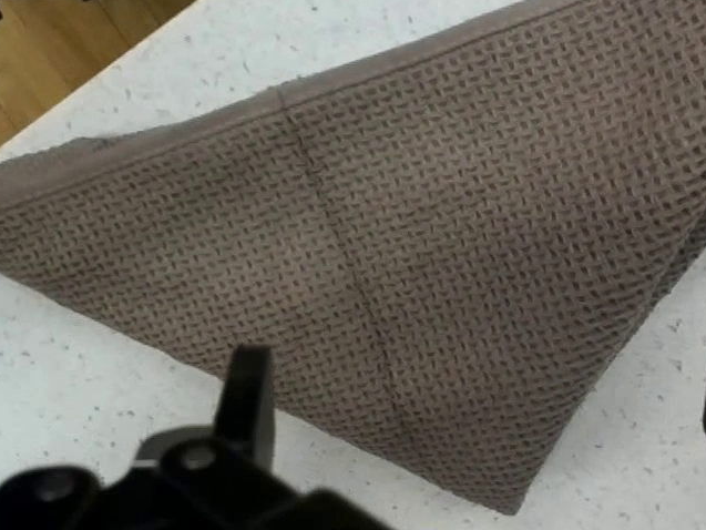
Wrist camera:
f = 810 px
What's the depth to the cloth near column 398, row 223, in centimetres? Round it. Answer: 28
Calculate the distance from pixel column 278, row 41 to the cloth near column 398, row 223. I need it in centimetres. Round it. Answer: 8
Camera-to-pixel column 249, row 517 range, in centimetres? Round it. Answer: 10
